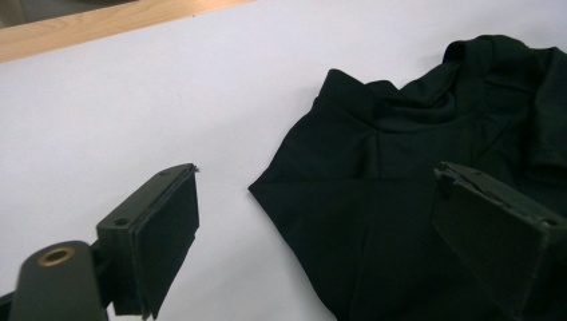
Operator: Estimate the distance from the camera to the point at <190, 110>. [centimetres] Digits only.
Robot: 20.0
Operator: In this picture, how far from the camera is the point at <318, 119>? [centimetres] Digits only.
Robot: 18.2
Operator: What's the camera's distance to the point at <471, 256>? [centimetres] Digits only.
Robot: 7.8
